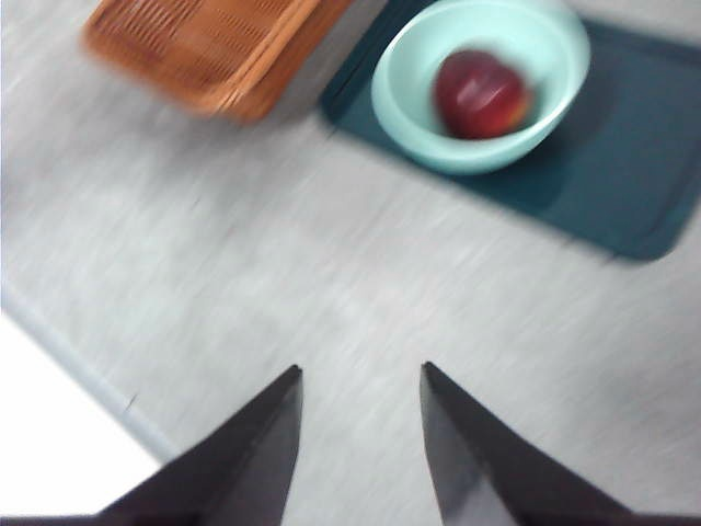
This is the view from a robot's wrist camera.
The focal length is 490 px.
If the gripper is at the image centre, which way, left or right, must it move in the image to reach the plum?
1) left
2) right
2)
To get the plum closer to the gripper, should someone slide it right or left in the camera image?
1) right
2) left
2)
